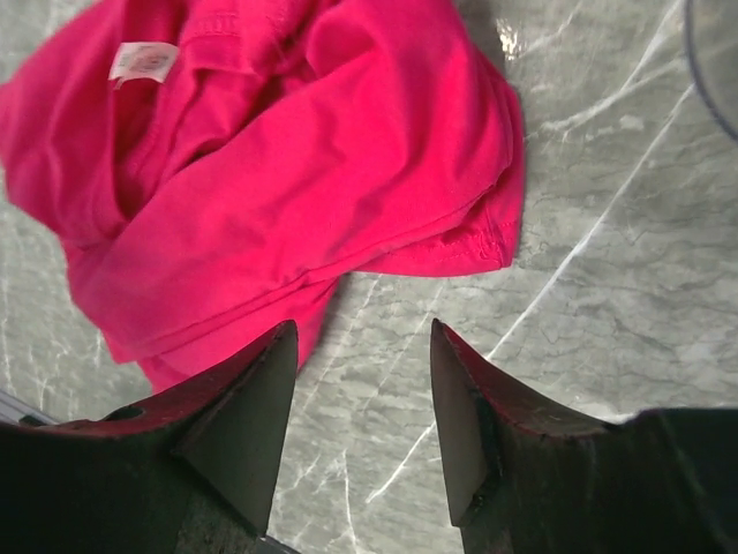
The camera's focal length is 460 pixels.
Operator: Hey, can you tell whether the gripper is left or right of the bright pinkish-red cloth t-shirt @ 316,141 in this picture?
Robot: right
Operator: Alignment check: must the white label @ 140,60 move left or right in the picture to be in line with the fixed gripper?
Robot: right
